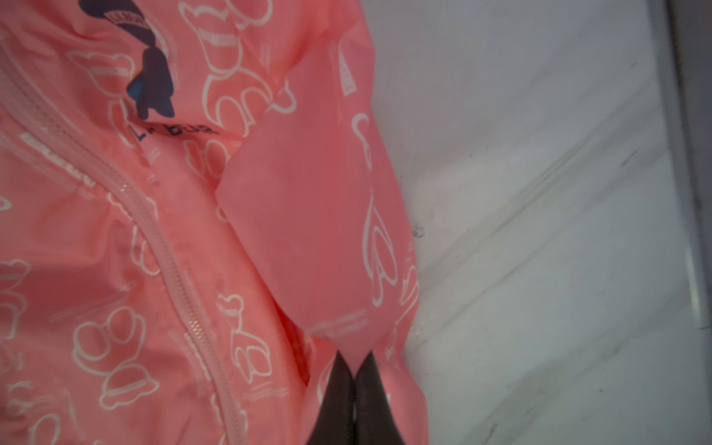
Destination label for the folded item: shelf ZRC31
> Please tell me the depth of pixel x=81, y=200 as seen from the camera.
16.7 cm or so.
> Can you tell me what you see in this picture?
I see a crumpled pink fabric item with a zipper and white cartoon outlines, lying on a pale marble-patterned surface, with dark gripper tips at the bottom edge.
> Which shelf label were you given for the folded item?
The folded item should go to shelf ZRC31.
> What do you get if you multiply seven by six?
Seven multiplied by six is forty-two.
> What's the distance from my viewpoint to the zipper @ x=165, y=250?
That's 18.1 cm.
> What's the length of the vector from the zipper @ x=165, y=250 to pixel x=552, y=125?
approx 29.6 cm
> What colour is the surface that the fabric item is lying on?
Pale grey with darker grey veins
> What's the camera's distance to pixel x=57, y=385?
Pixel x=57, y=385 sits about 16.8 cm away.
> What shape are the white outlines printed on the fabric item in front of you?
They are rounded cartoon figures, some with long ear-like shapes on top.
